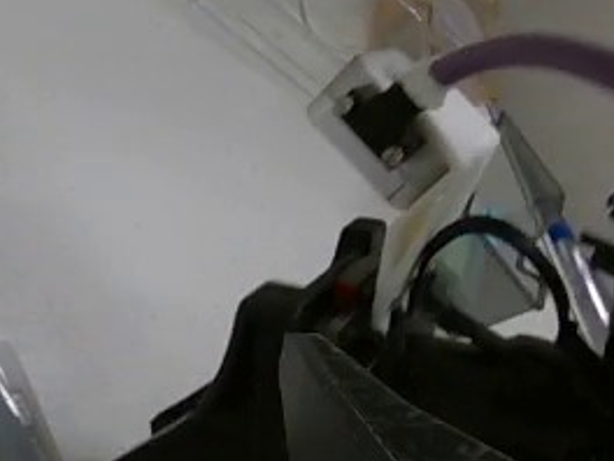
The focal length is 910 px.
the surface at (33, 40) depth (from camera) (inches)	17.4
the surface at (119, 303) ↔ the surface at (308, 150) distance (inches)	8.8
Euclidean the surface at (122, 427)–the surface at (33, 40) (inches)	7.9
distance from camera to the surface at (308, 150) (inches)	23.4
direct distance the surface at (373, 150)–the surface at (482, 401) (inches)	2.9
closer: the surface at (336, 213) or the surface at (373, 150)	surface at (373, 150)
